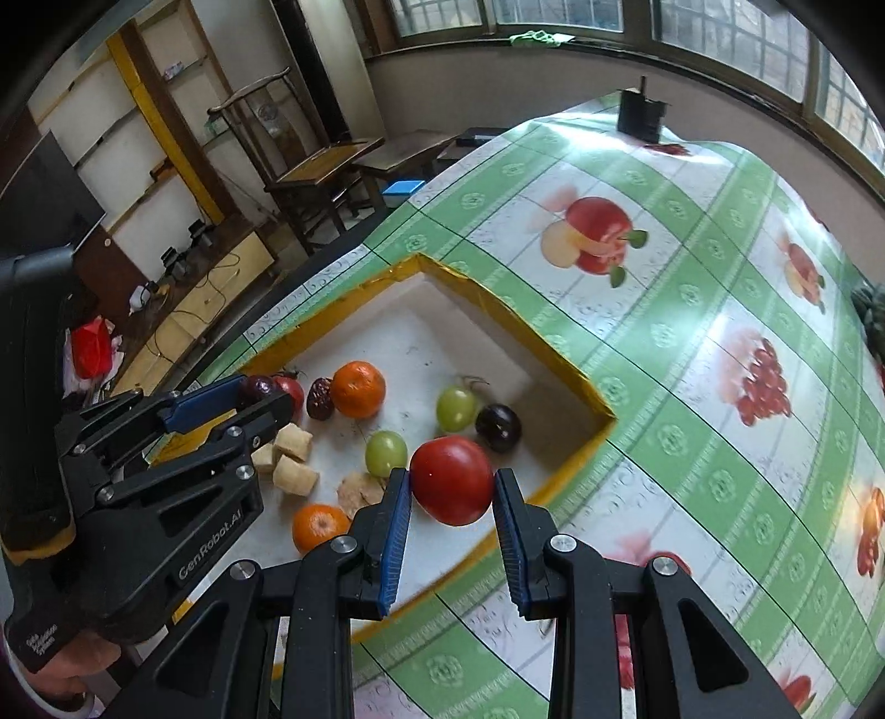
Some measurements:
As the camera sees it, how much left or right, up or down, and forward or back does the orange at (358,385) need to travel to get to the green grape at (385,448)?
right 19 mm, down 36 mm, back 13 mm
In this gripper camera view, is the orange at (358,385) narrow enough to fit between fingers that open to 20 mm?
no
